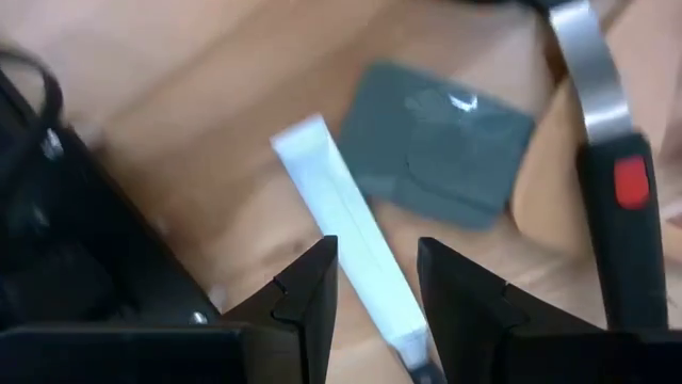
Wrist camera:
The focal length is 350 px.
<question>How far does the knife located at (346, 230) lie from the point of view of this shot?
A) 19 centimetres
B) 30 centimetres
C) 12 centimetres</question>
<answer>A</answer>
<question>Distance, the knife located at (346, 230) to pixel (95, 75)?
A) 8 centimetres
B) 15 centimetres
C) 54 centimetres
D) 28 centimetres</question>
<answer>B</answer>
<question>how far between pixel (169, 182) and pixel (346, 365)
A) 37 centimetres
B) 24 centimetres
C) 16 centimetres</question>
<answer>C</answer>
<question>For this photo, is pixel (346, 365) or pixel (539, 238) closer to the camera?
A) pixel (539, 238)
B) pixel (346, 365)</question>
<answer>A</answer>
